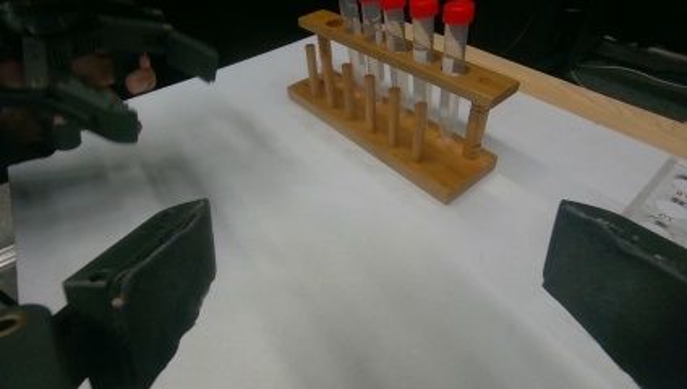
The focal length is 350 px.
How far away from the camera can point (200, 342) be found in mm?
222

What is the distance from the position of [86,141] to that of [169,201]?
16.3 centimetres

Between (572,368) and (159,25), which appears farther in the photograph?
(159,25)

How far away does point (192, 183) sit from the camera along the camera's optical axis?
331mm

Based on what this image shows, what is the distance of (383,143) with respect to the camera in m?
0.33

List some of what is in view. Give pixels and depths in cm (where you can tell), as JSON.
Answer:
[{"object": "rack", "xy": [397, 104], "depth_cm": 29.3}, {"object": "tubes", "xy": [422, 13]}]

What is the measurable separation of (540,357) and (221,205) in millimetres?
259

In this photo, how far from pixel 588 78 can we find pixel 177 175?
71.85 inches

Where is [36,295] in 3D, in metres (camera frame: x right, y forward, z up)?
(-0.220, 0.252, -0.073)

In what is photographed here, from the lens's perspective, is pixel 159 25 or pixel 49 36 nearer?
pixel 49 36

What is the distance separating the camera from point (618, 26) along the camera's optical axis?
171.9cm

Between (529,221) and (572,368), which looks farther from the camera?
(529,221)

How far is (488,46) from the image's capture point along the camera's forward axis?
1433 mm

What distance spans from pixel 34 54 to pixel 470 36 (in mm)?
1524

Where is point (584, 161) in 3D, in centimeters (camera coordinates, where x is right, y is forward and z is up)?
(21.9, 31.7, 3.0)

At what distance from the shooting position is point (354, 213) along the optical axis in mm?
292

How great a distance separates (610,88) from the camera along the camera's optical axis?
1497 mm

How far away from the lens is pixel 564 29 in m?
1.43
